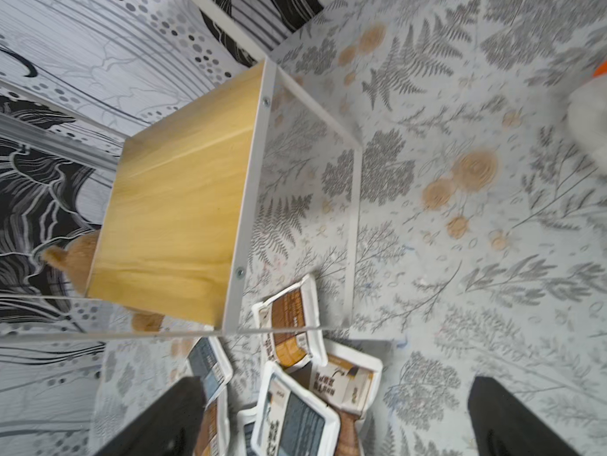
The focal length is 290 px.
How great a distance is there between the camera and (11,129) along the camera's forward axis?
0.758 m

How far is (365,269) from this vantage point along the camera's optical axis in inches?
12.79

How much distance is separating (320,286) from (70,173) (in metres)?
0.807

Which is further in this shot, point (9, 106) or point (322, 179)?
point (9, 106)

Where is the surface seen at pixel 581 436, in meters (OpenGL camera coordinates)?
(0.192, -0.134, -0.182)

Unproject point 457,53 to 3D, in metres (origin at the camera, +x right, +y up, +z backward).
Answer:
(0.170, 0.178, -0.303)

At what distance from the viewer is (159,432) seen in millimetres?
78

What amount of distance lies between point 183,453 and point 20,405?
33.68 inches

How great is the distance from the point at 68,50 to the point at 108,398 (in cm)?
64.4

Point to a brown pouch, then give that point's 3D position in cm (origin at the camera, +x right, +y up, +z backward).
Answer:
(288,321), at (-1.5, -10.1, -34.6)

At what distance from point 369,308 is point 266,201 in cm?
23.6

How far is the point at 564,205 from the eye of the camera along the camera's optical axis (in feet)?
0.702

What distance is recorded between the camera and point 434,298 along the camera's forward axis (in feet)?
0.877

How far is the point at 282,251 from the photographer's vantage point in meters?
0.420

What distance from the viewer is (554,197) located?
21.9 cm

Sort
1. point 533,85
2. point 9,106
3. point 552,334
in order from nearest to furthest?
point 552,334 → point 533,85 → point 9,106

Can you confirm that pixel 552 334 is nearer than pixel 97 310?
Yes

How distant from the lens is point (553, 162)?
224 mm

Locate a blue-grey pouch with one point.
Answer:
(297, 422)
